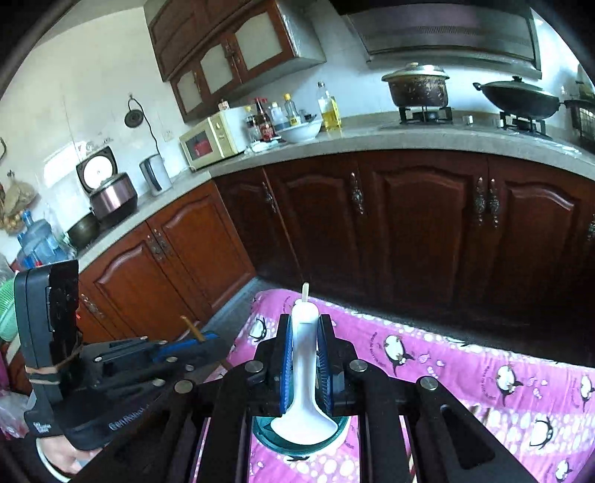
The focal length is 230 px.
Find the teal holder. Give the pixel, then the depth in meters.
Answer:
[267, 435], 0.204 meters

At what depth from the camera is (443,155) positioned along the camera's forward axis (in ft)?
1.544

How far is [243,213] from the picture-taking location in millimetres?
1136

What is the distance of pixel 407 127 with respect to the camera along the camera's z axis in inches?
21.36

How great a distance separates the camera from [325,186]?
0.768m

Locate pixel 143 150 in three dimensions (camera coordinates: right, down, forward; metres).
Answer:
(-1.055, -0.766, 1.141)

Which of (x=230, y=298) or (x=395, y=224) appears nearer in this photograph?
(x=395, y=224)

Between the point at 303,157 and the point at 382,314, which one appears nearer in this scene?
the point at 303,157

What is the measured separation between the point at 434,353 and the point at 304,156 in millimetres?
685

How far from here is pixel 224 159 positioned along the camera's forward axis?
47.57 inches

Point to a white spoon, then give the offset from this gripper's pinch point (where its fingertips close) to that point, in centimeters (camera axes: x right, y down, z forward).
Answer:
[304, 357], offset (0.2, 1.7, -0.6)

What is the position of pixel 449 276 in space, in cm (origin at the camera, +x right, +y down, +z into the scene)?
(52.3, 4.4, 68.1)

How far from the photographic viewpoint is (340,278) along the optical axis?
1.024 meters

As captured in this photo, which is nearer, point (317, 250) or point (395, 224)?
point (395, 224)

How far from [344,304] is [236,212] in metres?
0.740

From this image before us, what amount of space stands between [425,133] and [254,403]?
2.086 ft

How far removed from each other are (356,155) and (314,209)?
289mm

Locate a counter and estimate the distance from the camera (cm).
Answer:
(409, 141), 49.3 cm

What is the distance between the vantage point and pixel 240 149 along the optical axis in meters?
1.165

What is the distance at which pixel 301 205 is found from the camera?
885 mm
